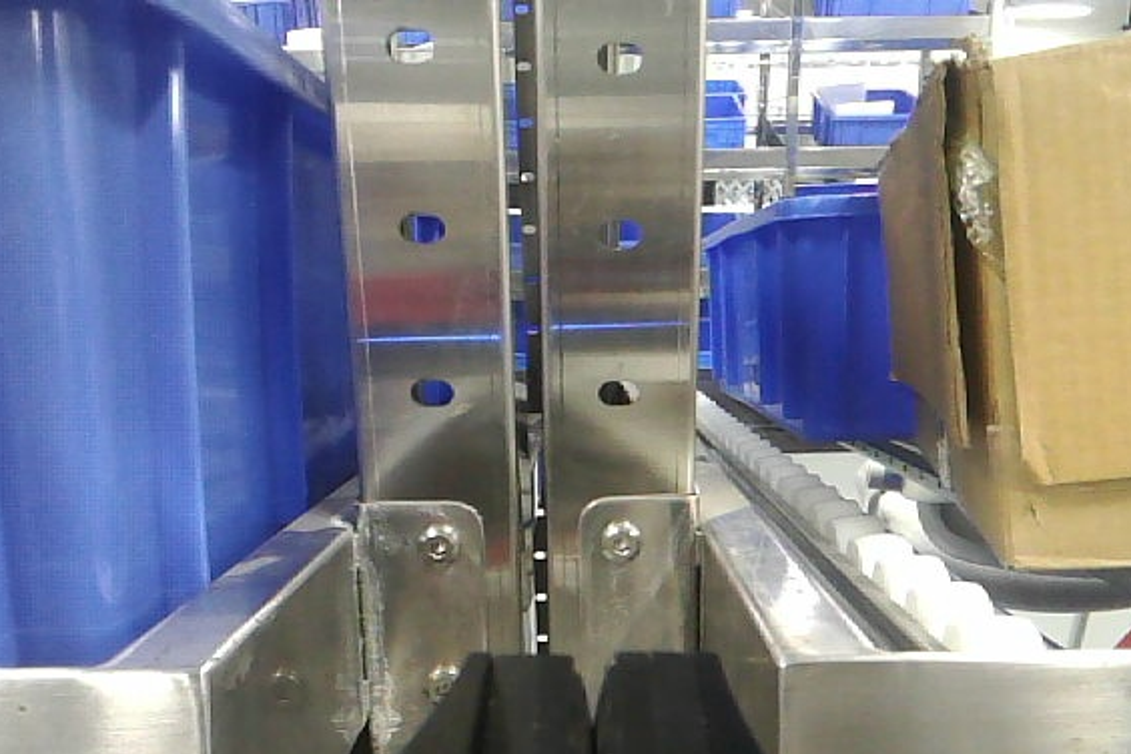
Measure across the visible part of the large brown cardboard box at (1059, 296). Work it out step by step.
True size ≈ 18.4 cm
Edge pixels: (1059, 51), (1059, 566)
Size in the image = 566 − 51 = 515 px
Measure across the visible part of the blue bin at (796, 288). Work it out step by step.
True size ≈ 17.1 cm
Edge pixels: (781, 204), (823, 439)
Size in the image = √((823 − 781)² + (439 − 204)²) = 239 px
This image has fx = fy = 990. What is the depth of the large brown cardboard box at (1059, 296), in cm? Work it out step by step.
Depth = focal length × true size / size in the image = 990 × 18.4 / 515 = 35.4 cm
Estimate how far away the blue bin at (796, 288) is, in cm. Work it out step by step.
Depth = focal length × true size / size in the image = 990 × 17.1 / 239 = 70.8 cm
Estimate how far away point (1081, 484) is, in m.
0.357
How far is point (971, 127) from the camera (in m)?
0.359
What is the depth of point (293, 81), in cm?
31.0
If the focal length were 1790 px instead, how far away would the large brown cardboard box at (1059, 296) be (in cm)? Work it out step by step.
Depth = focal length × true size / size in the image = 1790 × 18.4 / 515 = 64.0 cm
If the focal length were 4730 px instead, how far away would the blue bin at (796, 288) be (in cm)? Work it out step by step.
Depth = focal length × true size / size in the image = 4730 × 17.1 / 239 = 338.4 cm
